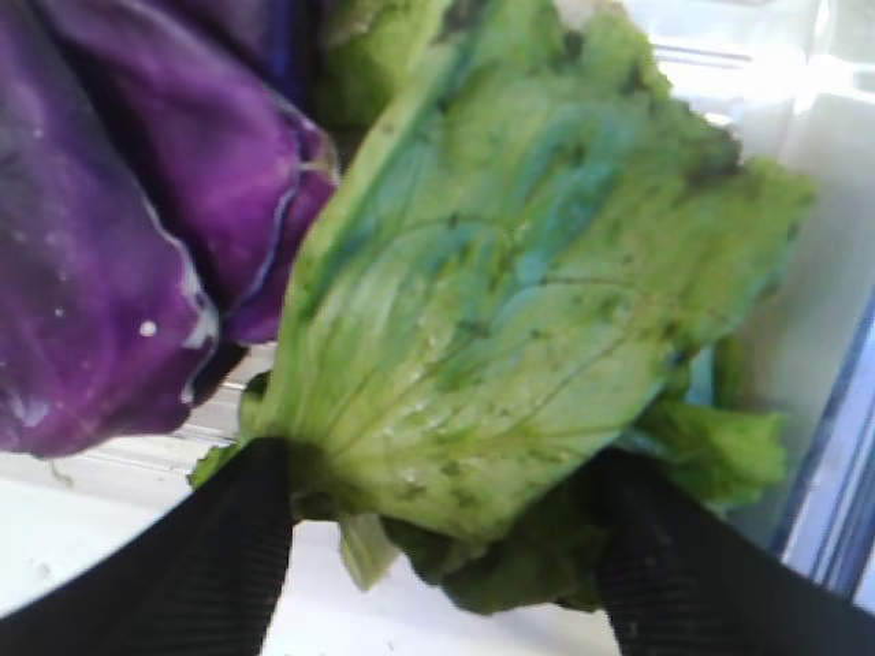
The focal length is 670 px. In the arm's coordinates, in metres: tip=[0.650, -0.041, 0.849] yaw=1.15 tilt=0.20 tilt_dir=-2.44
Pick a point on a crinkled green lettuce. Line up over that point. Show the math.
Crinkled green lettuce: pixel (547, 272)
Going straight down, the gripper lands at: (440, 492)
Gap right in the picture ≈ 0.018 m
Gap up in the picture ≈ 0.044 m
Picture right, in the arm's axes = (cos(yaw), sin(yaw)) = (cos(1.15), sin(1.15)) = (0.408, 0.913)
Picture up, in the arm's axes = (-sin(yaw), cos(yaw)) = (-0.913, 0.408)
Move = gap right · picture right + gap up · picture up = 0.018 · (0.408, 0.913) + 0.044 · (-0.913, 0.408) = (-0.033, 0.034) m
Goal = tip + move = (0.650, -0.041) + (-0.033, 0.034) = (0.617, -0.007) m
Distance to move = √((-0.033)² + 0.034²) = 0.047 m
Already lined up (within 0.02 m)? 0.047 ≥ 0.02, so no
